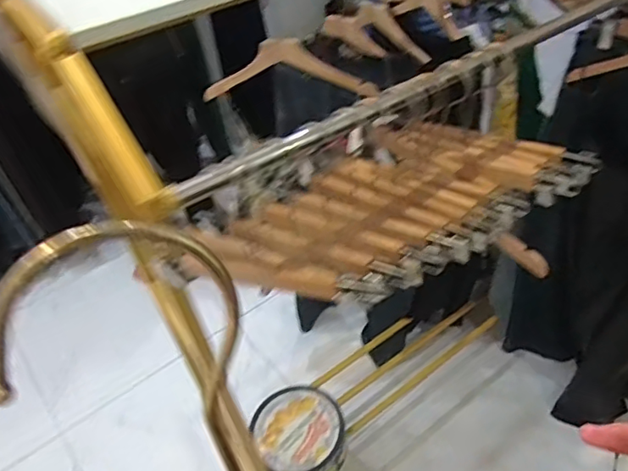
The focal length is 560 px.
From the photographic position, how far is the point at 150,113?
1673mm

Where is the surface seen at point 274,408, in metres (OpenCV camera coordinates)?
(-0.095, 0.420, 1.355)

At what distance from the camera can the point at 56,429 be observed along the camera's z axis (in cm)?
175.4

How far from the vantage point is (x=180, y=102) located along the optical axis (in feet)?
5.73

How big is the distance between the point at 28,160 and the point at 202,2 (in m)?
1.55

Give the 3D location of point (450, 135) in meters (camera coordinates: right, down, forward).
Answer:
(0.193, -0.141, 0.775)

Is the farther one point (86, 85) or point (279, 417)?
point (279, 417)

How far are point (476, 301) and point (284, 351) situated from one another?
619 millimetres

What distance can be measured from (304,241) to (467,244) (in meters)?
0.20

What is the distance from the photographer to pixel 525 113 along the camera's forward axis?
1.26m

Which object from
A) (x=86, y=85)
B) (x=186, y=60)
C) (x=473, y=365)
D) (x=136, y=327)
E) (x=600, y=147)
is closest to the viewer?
(x=86, y=85)

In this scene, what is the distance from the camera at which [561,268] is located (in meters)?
1.37

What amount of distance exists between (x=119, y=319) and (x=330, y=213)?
153.1cm

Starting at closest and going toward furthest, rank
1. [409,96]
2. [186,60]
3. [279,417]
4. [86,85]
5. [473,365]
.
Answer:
1. [86,85]
2. [409,96]
3. [279,417]
4. [473,365]
5. [186,60]

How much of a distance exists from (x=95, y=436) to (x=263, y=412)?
618 millimetres

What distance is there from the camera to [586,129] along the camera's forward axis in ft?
3.79

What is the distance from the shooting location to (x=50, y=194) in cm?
198.3

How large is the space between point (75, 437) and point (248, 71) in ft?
3.97

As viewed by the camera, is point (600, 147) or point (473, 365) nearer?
point (600, 147)

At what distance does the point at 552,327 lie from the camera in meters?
1.50

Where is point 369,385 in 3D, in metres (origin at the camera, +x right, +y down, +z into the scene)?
(0.156, 0.418, 1.538)

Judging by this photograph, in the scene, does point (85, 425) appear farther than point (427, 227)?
Yes

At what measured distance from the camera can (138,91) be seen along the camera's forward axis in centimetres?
164.6
